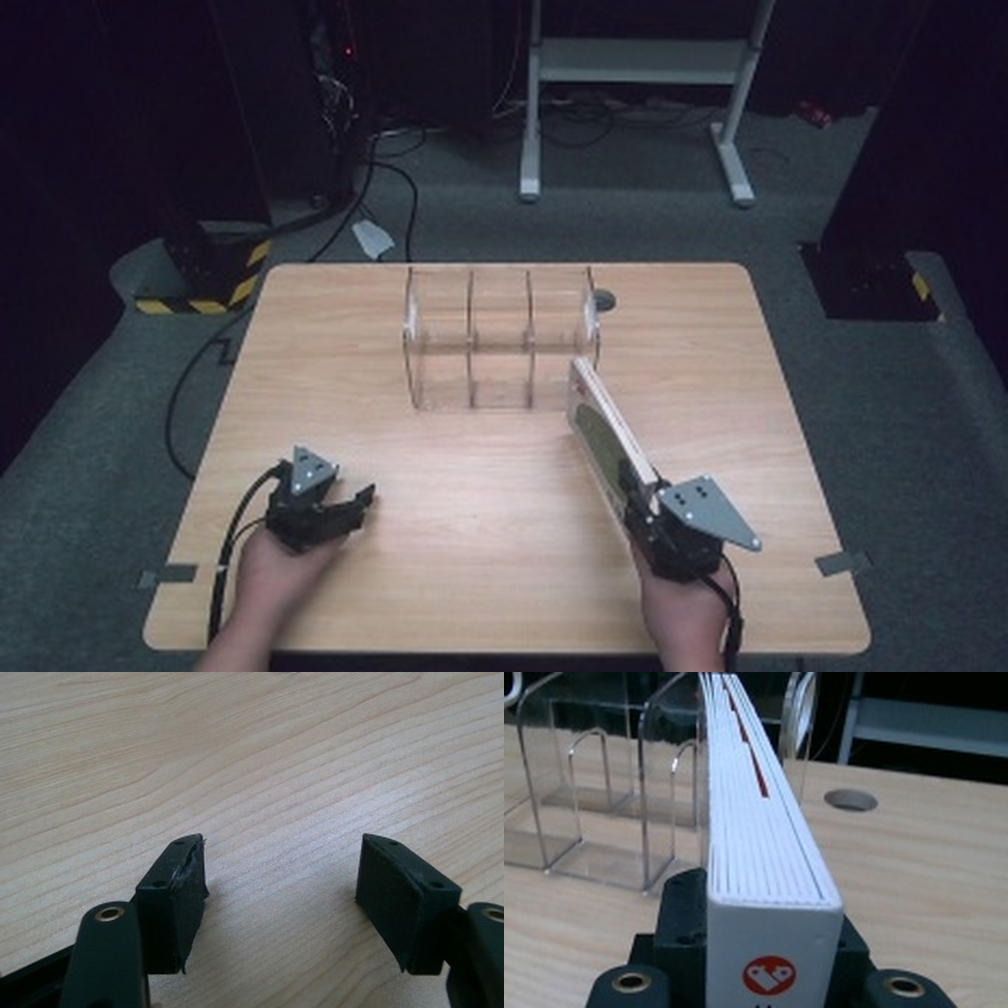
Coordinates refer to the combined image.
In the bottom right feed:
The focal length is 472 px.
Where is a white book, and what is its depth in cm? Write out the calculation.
Location: (768, 905)
Opposite edges: (708, 914), (842, 912)
Apparent span = √((842 - 708)² + (914 - 912)²) = 134 px
Actual span ≈ 1.8 cm
Distance = focal length · actual span / apparent span = 472 · 1.8 / 134 = 6.3 cm
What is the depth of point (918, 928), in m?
0.298
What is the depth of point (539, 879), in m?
0.342
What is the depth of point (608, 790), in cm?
40.3
